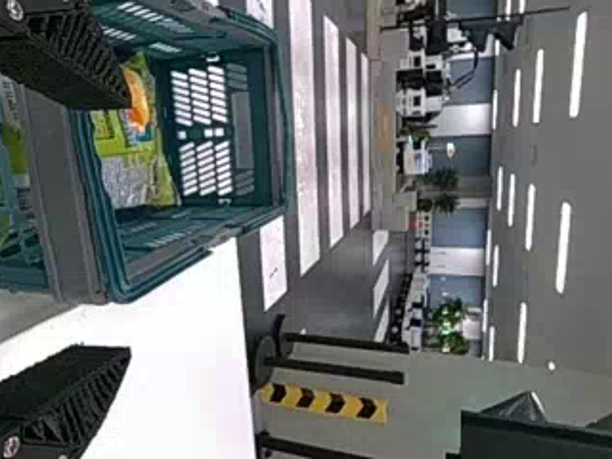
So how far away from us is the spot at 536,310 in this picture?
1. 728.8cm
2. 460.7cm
1
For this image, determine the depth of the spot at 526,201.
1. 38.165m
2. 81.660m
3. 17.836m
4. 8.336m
4
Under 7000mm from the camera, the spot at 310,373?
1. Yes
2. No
1
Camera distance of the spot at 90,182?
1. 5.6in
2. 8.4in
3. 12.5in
2
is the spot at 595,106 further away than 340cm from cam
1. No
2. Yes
2
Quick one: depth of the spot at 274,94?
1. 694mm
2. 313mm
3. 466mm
3
